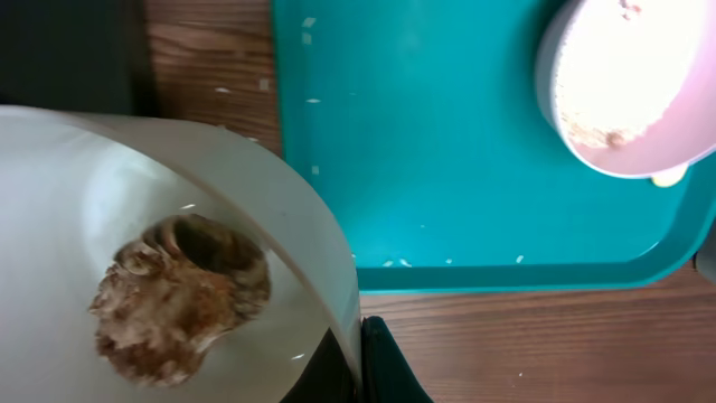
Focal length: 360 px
Question: Which one is more in the foreground, pixel column 603, row 284 or pixel column 234, row 364?
Answer: The closer one is pixel column 234, row 364.

Question: what depth is pixel column 453, row 363 at
I need it in centimetres.
Answer: It's roughly 33.2 centimeters from the lens.

Question: What's farther from the viewpoint: pixel column 404, row 284 or pixel column 93, row 361?
Answer: The more distant is pixel column 404, row 284.

Question: From where this photo was taken, how far away is pixel column 101, row 94, in centimetres?
Answer: 21.4 centimeters, roughly.

